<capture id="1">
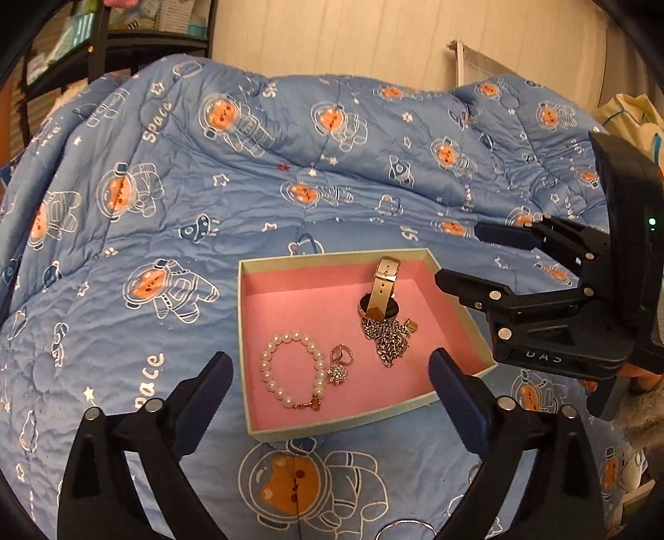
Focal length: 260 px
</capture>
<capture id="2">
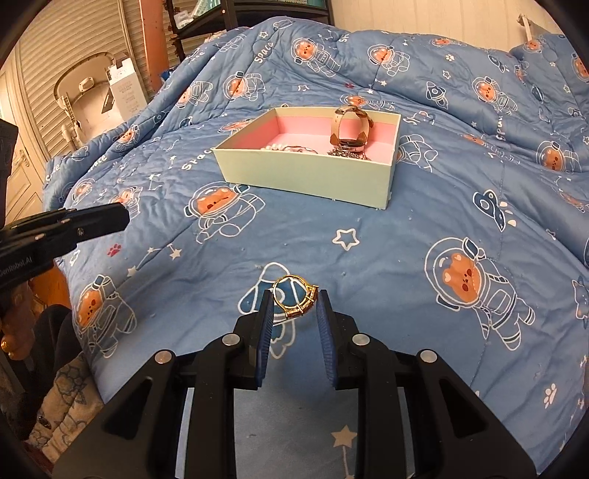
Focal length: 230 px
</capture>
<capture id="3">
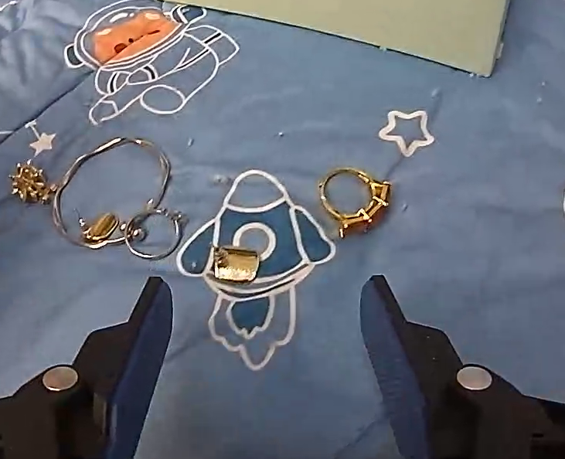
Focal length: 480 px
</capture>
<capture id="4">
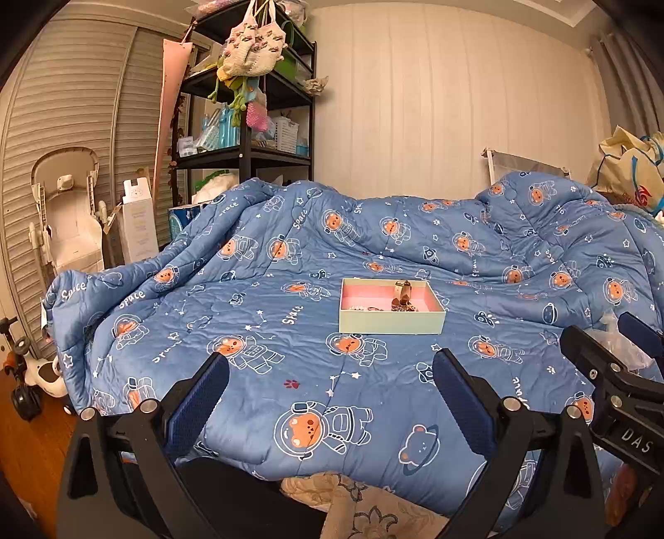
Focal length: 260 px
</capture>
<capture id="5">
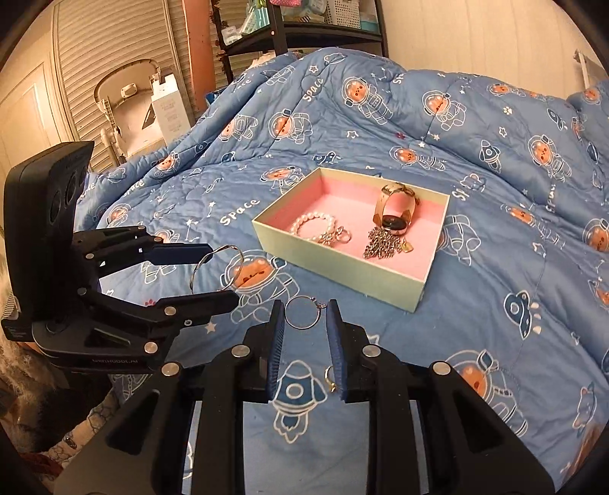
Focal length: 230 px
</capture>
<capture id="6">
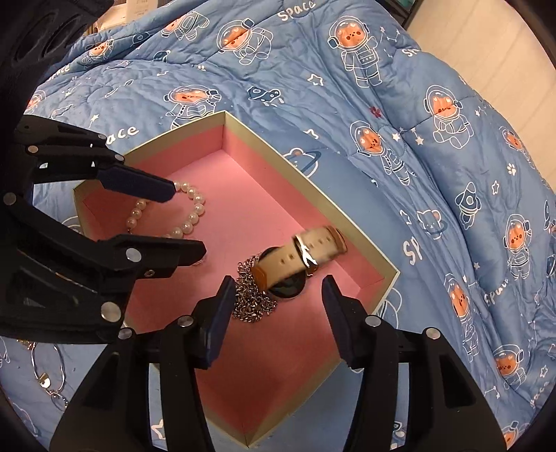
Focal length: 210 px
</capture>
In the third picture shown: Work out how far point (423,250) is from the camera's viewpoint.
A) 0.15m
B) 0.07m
A
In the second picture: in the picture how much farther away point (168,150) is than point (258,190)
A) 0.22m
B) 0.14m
B
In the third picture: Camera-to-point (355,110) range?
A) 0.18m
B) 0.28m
A
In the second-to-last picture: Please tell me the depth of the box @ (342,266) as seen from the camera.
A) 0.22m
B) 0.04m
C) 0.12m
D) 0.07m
A
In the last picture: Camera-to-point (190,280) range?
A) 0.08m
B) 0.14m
B
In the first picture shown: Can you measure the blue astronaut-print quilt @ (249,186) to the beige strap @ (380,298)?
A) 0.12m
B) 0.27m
B
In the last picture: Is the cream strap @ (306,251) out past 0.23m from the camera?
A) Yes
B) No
B
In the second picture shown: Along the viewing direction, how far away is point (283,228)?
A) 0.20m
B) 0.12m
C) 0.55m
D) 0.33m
A
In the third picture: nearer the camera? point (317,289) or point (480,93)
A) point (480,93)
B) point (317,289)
B
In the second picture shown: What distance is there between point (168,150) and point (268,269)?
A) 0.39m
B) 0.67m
A
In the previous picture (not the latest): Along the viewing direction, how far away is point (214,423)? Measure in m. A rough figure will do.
0.04m
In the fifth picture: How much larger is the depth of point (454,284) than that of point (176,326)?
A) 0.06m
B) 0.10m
B
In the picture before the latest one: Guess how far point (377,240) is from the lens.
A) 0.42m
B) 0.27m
B
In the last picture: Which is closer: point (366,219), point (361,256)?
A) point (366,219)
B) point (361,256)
B
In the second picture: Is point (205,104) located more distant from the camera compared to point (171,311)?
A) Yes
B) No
A
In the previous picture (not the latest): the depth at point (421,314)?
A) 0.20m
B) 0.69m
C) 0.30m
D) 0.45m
A
